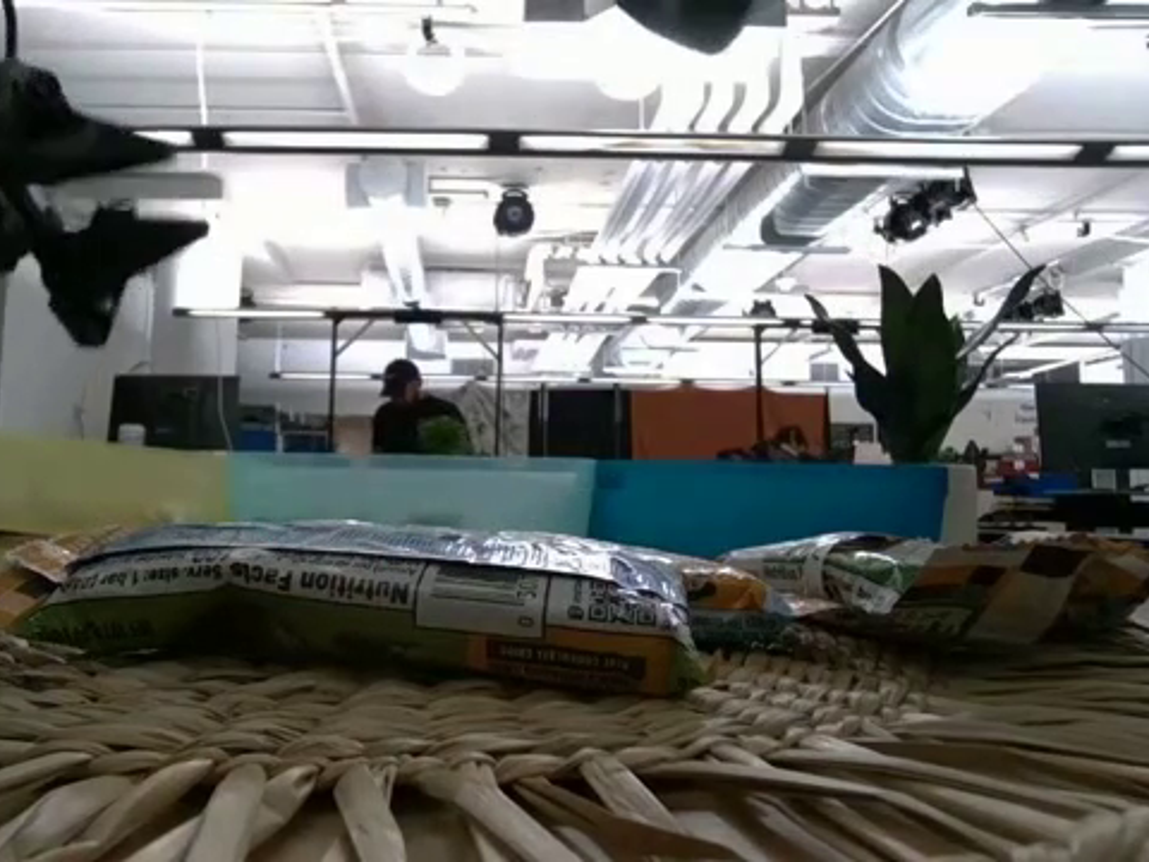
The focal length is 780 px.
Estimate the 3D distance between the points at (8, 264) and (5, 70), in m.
0.094
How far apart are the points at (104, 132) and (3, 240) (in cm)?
9.0
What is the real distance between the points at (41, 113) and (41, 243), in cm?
7.7
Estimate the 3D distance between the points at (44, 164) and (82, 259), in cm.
7.0
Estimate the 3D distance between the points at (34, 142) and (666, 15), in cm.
29.1
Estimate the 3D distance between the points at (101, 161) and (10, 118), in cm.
4.4
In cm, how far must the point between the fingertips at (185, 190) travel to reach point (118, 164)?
3.6
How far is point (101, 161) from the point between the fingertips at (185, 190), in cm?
4.2
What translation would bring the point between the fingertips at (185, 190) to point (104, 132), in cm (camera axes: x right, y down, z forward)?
-2.7, -1.8, -2.8
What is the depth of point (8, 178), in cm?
34.2
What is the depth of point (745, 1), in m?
0.332
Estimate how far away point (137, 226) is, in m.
0.411
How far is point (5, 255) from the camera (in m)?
0.392
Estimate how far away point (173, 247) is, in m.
0.404
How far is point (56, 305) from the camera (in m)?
0.423
